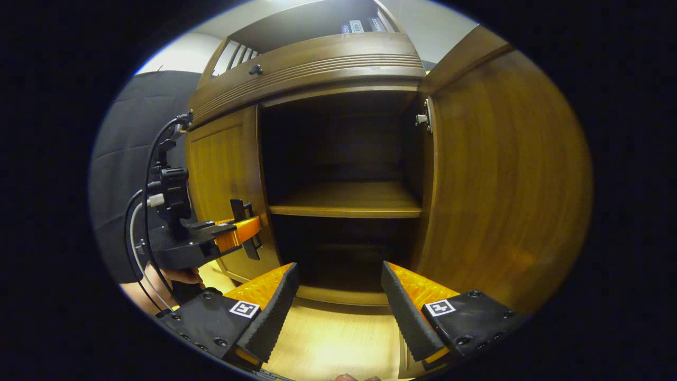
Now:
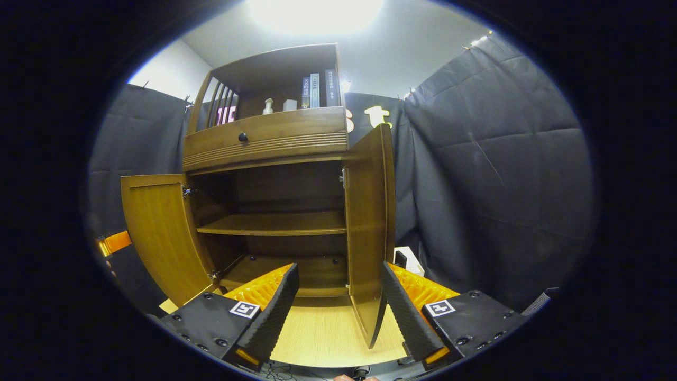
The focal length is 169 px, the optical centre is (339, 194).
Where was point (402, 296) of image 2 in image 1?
on the gripper
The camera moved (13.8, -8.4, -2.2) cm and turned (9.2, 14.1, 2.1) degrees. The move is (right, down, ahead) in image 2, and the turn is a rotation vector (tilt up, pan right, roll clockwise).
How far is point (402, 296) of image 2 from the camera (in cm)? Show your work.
In image 1: it moves with the camera, so can't triangulate
Depth ≈ 8.5 cm
